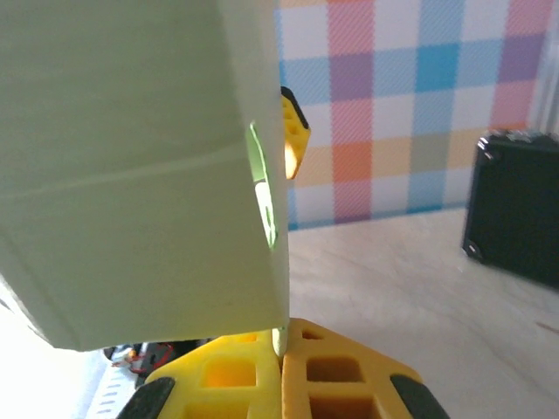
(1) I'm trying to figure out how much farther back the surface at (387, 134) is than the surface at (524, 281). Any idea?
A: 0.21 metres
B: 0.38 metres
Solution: A
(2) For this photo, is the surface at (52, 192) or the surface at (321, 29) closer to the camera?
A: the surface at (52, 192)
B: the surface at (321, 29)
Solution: A
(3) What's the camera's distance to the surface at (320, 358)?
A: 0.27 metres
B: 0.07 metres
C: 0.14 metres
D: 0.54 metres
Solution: B
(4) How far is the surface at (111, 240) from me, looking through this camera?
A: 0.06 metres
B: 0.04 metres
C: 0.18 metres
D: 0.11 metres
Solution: A
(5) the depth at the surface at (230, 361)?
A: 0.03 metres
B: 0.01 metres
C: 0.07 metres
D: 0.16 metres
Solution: C
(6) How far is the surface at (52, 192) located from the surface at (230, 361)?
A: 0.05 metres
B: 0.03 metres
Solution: A
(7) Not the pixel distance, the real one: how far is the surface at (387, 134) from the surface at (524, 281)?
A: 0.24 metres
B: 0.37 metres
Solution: B
